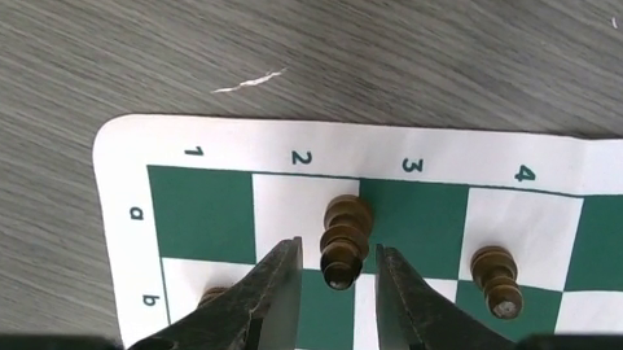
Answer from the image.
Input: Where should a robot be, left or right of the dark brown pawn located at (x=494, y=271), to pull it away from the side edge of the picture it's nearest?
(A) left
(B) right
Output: A
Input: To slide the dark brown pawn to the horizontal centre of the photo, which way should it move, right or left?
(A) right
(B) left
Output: B
